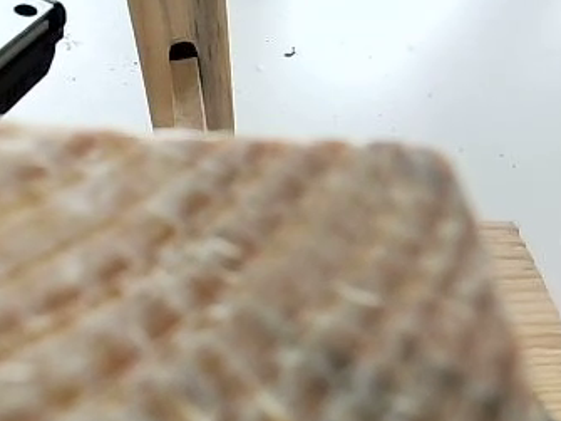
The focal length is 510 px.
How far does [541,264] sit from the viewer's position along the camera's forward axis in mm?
342

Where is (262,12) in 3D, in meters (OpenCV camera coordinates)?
(-0.018, -0.177, 0.462)

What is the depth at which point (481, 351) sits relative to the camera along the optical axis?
0.058m

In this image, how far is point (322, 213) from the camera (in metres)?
0.068

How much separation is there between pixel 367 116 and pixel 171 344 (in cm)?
36.4

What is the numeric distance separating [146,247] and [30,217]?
16 mm

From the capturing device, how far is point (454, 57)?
1.513 ft

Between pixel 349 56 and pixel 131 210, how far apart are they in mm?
406

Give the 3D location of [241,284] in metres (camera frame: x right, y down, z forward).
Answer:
(-0.005, 0.009, 0.060)

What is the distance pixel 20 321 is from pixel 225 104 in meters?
0.115

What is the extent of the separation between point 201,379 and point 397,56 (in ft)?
1.436

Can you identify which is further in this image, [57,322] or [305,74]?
[305,74]

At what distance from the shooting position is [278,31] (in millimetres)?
448

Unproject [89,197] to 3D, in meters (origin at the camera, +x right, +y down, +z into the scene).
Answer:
(-0.025, -0.002, 0.064)

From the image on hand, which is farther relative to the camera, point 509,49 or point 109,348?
point 509,49

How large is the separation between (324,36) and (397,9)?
3.49 inches

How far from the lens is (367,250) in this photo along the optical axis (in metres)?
0.066

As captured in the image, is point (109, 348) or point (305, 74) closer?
point (109, 348)

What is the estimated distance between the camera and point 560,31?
511 millimetres

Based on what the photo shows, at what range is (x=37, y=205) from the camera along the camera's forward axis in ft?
0.206

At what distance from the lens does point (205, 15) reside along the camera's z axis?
0.471 ft
